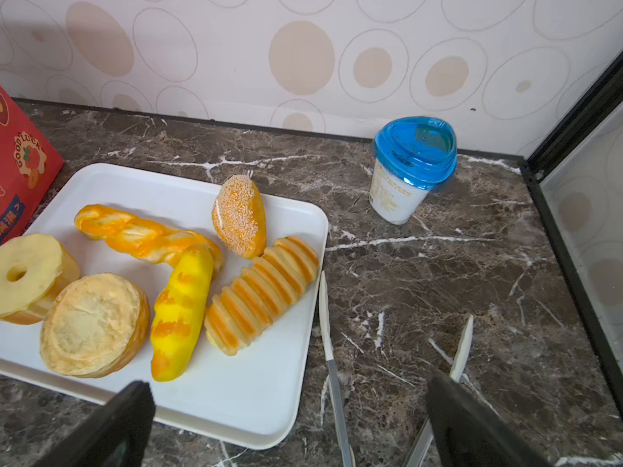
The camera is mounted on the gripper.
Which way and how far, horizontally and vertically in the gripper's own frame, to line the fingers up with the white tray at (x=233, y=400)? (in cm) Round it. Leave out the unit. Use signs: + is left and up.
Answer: (+5, -18)
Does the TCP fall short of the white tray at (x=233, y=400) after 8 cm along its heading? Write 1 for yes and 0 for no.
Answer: 1
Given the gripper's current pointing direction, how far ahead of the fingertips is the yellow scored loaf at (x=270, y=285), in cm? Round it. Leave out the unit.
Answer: 19
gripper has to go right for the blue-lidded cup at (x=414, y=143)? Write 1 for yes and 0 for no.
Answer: 1
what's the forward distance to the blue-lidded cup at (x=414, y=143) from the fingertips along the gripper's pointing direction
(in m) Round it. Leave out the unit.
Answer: 0.27
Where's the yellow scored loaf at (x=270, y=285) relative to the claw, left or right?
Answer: left
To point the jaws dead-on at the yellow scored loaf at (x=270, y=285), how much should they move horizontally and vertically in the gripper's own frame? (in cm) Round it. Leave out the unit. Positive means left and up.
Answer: (+2, -10)
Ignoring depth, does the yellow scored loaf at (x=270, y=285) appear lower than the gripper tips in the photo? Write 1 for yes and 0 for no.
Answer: 0
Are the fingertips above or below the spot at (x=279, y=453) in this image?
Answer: above
